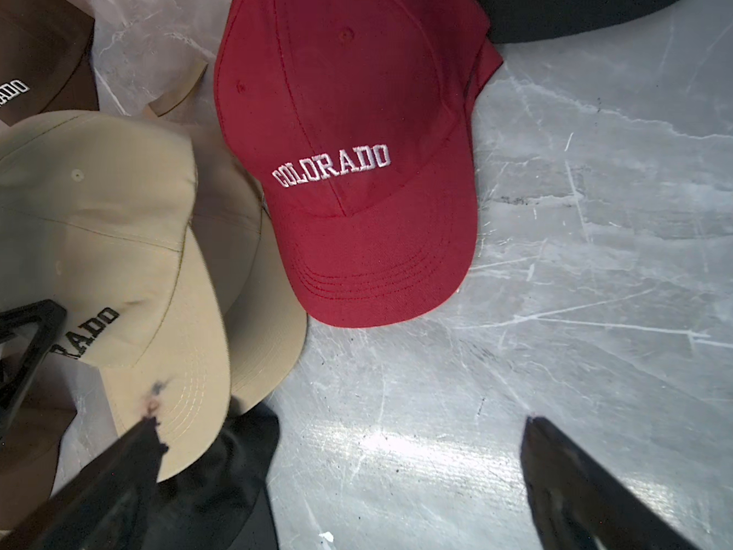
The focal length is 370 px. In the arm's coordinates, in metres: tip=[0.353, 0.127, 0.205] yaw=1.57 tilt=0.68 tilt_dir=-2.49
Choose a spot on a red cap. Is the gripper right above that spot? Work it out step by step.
Red cap: at (350, 78)
Where the gripper would land: (459, 321)
Gap right in the image ≈ -0.041 m
Gap up in the image ≈ 0.134 m
Image right, in the arm's axes = (cos(yaw), sin(yaw)) = (cos(1.57), sin(1.57)) = (0.001, 1.000)
Image up, in the arm's axes = (-sin(yaw), cos(yaw)) = (-1.000, 0.001)
Move = gap right × image right + gap up × image up = -0.041 × (0.001, 1.000) + 0.134 × (-1.000, 0.001) = (-0.134, -0.041) m
Target = tip + move = (0.353, 0.127) + (-0.134, -0.041) = (0.219, 0.086) m
Distance to move = √((-0.134)² + (-0.041)²) = 0.140 m
Lined up (within 0.02 m)? 0.140 ≥ 0.02, so no
